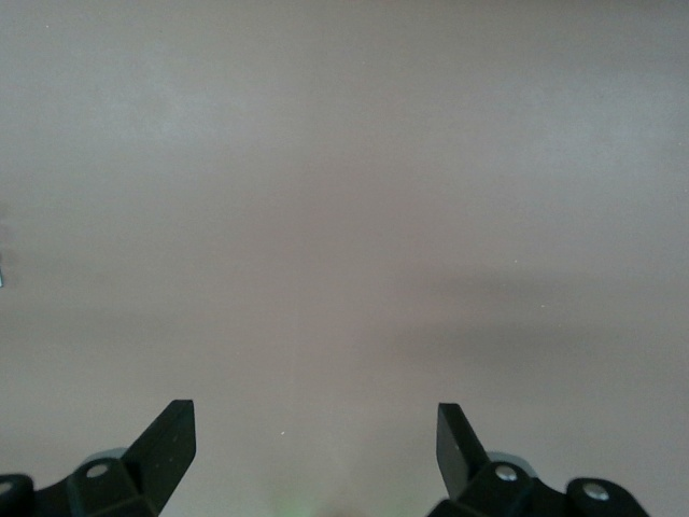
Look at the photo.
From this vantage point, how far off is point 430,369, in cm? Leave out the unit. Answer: 61.6
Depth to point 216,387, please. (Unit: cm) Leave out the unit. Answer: 61.3
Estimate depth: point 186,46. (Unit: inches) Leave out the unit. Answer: 20.4
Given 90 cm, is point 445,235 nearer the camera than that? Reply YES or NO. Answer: YES
